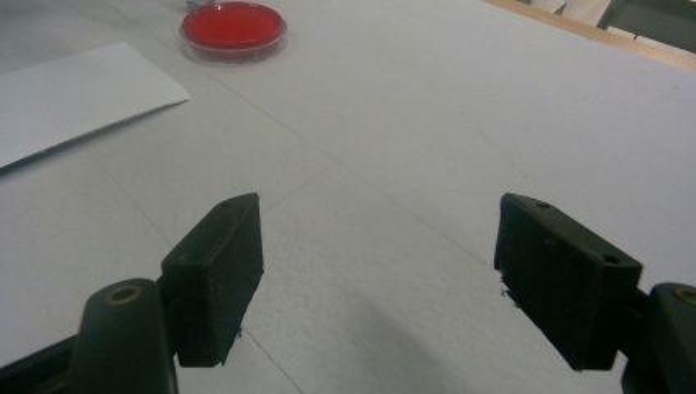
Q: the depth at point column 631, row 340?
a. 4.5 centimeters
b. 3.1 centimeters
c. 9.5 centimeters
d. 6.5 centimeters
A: d
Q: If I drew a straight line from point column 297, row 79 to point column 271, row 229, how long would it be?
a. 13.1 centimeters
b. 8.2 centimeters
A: a
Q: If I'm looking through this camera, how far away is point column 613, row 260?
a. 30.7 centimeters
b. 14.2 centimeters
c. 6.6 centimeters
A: c
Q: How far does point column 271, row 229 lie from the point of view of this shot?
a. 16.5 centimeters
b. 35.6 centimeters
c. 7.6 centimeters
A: a
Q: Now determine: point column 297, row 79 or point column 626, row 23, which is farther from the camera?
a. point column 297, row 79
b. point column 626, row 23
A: b
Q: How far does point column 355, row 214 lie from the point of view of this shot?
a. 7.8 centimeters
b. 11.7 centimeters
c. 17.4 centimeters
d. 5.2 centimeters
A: c
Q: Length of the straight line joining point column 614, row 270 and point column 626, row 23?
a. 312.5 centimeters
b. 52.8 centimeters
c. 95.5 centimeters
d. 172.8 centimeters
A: d
